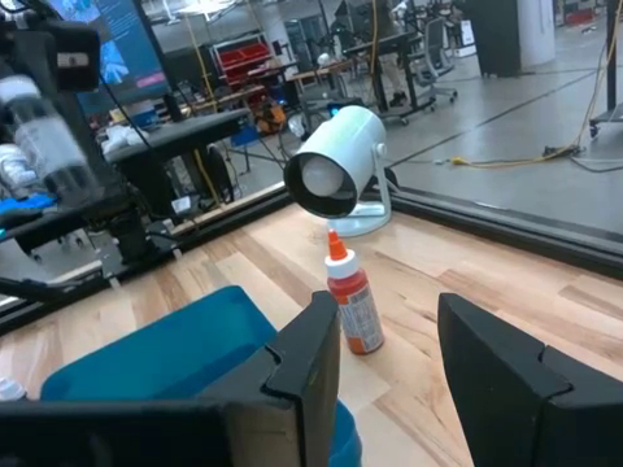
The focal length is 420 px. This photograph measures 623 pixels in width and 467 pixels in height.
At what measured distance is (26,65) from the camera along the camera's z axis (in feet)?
1.152

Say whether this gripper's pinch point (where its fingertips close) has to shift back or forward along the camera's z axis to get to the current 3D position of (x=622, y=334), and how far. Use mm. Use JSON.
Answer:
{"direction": "forward", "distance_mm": 206}

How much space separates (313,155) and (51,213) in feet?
2.837

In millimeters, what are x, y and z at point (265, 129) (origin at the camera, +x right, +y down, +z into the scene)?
(-464, -1072, 4397)

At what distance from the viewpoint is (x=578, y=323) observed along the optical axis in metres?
0.338

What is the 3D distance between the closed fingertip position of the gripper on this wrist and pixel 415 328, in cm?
31.1

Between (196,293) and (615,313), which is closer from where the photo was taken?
(615,313)

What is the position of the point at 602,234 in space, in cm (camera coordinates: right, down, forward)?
(138.2, 0.3, 187.6)

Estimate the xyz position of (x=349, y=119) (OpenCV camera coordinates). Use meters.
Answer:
(0.056, -0.165, 0.611)

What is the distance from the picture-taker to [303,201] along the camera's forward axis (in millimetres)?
609

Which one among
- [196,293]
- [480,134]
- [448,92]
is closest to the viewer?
[196,293]

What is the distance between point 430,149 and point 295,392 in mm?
3723

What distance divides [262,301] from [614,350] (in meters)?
0.373

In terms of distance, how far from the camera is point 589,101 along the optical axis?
347.1 cm

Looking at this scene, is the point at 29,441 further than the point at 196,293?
No

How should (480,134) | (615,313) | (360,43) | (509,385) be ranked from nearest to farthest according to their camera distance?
(509,385) → (615,313) → (480,134) → (360,43)

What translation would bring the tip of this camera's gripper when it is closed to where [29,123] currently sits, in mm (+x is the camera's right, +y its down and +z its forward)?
(-224, -99, 215)

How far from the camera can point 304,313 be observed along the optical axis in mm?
93

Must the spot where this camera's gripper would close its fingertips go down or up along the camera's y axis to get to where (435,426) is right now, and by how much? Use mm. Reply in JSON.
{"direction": "down", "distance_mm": 121}

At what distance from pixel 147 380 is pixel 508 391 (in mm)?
431

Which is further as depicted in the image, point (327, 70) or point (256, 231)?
point (327, 70)

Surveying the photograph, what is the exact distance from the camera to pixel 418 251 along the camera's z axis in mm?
529

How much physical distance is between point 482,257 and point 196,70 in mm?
3939

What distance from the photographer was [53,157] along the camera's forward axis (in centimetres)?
32.0

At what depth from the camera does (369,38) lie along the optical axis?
3.977 metres

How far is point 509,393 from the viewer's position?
6.6cm

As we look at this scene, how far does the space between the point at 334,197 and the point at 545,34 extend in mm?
4654
